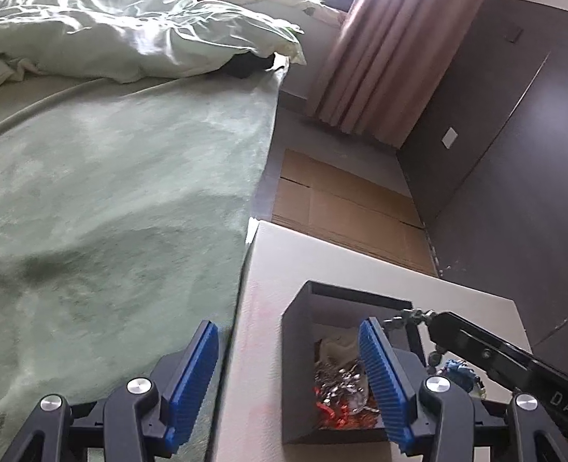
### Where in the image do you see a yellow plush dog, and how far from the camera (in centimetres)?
I can't tell, because I don't see any yellow plush dog.

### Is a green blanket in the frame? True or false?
true

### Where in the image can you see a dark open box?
(298,356)

